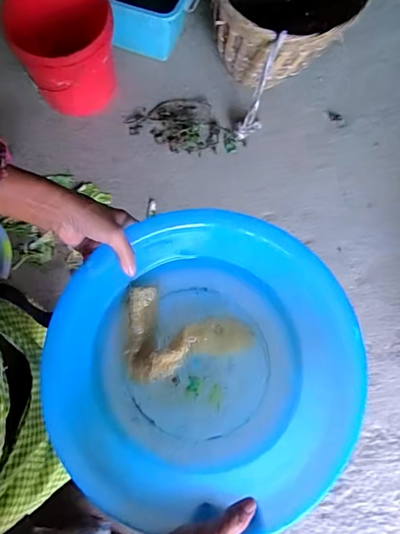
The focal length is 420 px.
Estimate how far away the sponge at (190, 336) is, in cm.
54.8
